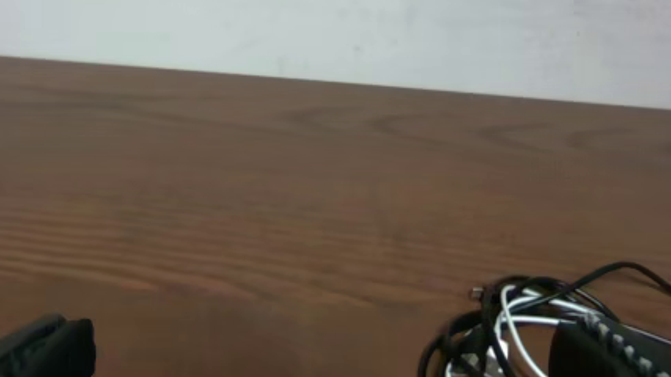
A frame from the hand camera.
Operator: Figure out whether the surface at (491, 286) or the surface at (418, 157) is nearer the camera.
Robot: The surface at (491, 286).
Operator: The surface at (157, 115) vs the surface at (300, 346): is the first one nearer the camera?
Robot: No.
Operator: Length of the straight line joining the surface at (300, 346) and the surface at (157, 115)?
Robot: 29.6 cm.
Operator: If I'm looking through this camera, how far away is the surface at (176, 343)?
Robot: 28.2 cm.
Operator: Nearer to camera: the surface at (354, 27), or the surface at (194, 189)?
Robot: The surface at (194, 189).
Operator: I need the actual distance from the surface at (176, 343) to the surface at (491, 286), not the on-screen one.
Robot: 19.0 cm.
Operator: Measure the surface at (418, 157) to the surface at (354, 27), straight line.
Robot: 17.4 cm.
